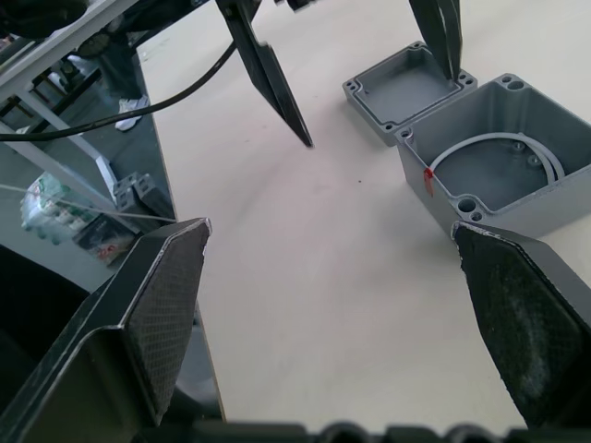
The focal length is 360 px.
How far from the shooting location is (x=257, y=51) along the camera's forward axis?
0.567 feet

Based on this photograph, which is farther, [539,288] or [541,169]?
[541,169]

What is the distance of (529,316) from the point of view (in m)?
0.07

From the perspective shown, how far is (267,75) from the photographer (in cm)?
17.6

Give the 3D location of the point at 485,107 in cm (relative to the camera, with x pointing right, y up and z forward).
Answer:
(11.1, 6.6, 21.2)

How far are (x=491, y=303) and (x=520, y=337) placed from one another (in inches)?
0.48

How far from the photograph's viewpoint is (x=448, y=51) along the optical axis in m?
0.19

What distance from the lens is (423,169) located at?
19.4 cm

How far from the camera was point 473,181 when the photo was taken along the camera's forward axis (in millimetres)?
210

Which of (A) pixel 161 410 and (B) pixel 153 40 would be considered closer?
(A) pixel 161 410

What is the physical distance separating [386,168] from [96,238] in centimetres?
120.8

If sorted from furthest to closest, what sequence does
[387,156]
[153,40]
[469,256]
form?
[153,40], [387,156], [469,256]

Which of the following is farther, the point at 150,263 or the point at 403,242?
the point at 403,242

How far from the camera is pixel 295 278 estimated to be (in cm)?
24.0

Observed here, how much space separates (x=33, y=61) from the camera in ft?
2.90

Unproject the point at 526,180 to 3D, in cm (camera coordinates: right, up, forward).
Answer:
(12.8, 2.1, 19.9)

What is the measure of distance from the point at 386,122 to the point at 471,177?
2.98 inches

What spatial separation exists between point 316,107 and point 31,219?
1135 millimetres

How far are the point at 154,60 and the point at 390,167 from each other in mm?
435

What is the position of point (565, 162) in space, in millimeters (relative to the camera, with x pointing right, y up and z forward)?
(142, 30, 189)

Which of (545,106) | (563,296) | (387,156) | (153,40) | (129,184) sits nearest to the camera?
(563,296)

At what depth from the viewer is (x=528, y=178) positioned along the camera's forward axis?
0.20 meters

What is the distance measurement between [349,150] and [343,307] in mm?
131
